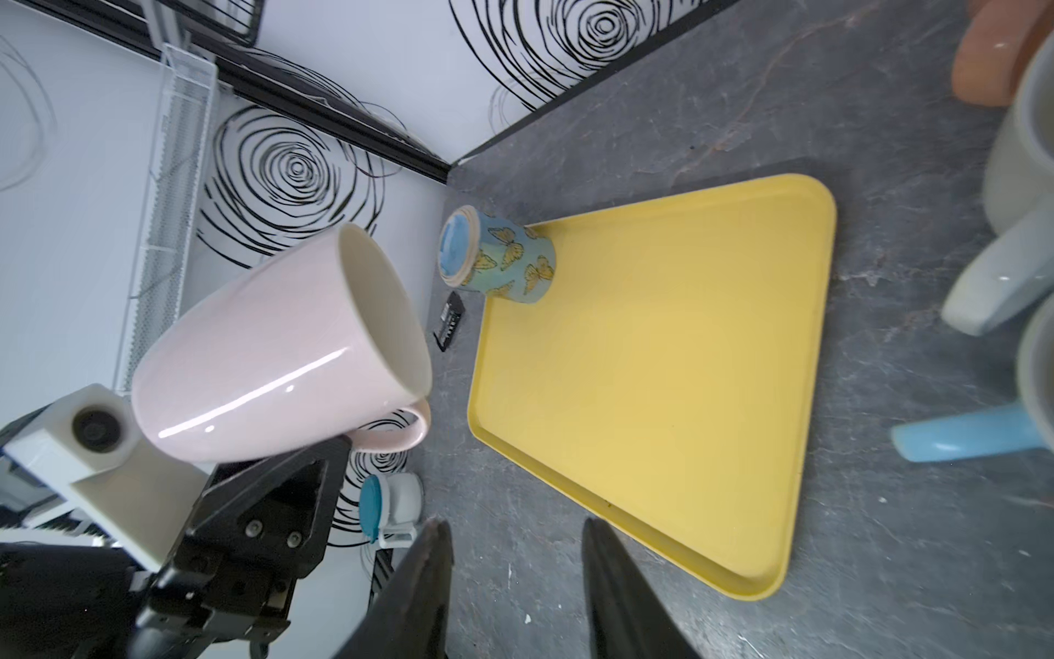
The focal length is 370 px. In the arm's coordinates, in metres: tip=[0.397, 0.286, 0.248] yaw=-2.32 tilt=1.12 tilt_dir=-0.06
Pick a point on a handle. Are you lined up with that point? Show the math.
Handle: at (397, 440)
Spot straight below the gripper: (798, 484)
Error right in the image ~ -0.118 m
Error up in the image ~ 0.024 m
Image right, in the arm's axes = (cos(yaw), sin(yaw)) = (cos(-2.32), sin(-2.32)) = (-0.681, -0.732)
Image up, in the arm's axes = (-sin(yaw), cos(yaw)) = (0.732, -0.681)
Move = error right * image right + error up * image up = -0.118 * (-0.681, -0.732) + 0.024 * (0.732, -0.681) = (0.098, 0.070) m
Target = tip + move = (0.397, 0.286) + (0.098, 0.070) = (0.495, 0.356) m
Distance to move = sqrt(0.098**2 + 0.070**2) = 0.120 m
Lined up (within 0.02 m)? 0.120 >= 0.02, so no
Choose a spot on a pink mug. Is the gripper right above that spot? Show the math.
Pink mug: at (298, 353)
Spot straight below the gripper: (798, 484)
Error right in the image ~ -0.062 m
Error up in the image ~ 0.050 m
Image right, in the arm's axes = (cos(yaw), sin(yaw)) = (cos(-2.32), sin(-2.32)) = (-0.681, -0.732)
Image up, in the arm's axes = (-sin(yaw), cos(yaw)) = (0.732, -0.681)
Move = error right * image right + error up * image up = -0.062 * (-0.681, -0.732) + 0.050 * (0.732, -0.681) = (0.079, 0.011) m
Target = tip + move = (0.397, 0.286) + (0.079, 0.011) = (0.476, 0.297) m
Distance to move = sqrt(0.079**2 + 0.011**2) = 0.080 m
Lined up (within 0.02 m)? 0.080 >= 0.02, so no
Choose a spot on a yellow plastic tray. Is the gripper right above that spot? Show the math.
Yellow plastic tray: at (642, 383)
Spot straight below the gripper: (798, 484)
Error right in the image ~ -0.104 m
Error up in the image ~ 0.072 m
Image right, in the arm's axes = (cos(yaw), sin(yaw)) = (cos(-2.32), sin(-2.32)) = (-0.681, -0.732)
Image up, in the arm's axes = (-sin(yaw), cos(yaw)) = (0.732, -0.681)
Move = error right * image right + error up * image up = -0.104 * (-0.681, -0.732) + 0.072 * (0.732, -0.681) = (0.124, 0.027) m
Target = tip + move = (0.397, 0.286) + (0.124, 0.027) = (0.521, 0.313) m
Distance to move = sqrt(0.124**2 + 0.027**2) = 0.127 m
Lined up (within 0.02 m)? 0.127 >= 0.02, so no
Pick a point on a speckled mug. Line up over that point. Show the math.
Speckled mug: at (495, 259)
Spot straight below the gripper: (798, 484)
Error right in the image ~ -0.204 m
Error up in the image ~ 0.197 m
Image right, in the arm's axes = (cos(yaw), sin(yaw)) = (cos(-2.32), sin(-2.32)) = (-0.681, -0.732)
Image up, in the arm's axes = (-sin(yaw), cos(yaw)) = (0.732, -0.681)
Move = error right * image right + error up * image up = -0.204 * (-0.681, -0.732) + 0.197 * (0.732, -0.681) = (0.283, 0.015) m
Target = tip + move = (0.397, 0.286) + (0.283, 0.015) = (0.680, 0.301) m
Distance to move = sqrt(0.283**2 + 0.015**2) = 0.283 m
Lined up to begin with (within 0.02 m)? 0.283 >= 0.02, so no
